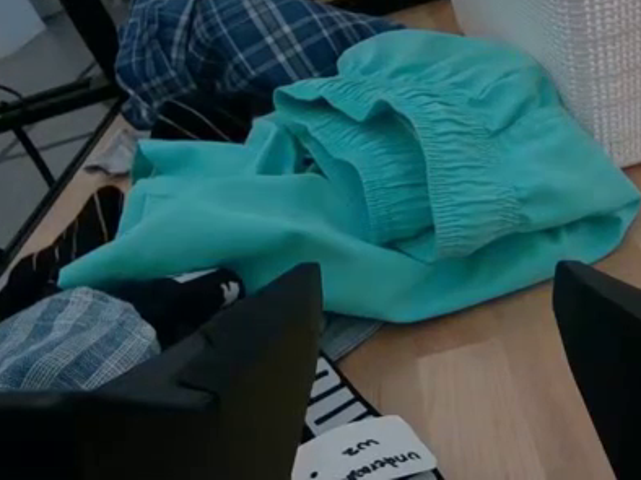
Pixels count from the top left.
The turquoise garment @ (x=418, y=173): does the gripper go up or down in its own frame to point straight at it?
Down.

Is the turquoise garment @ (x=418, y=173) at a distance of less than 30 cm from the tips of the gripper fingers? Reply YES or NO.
YES.

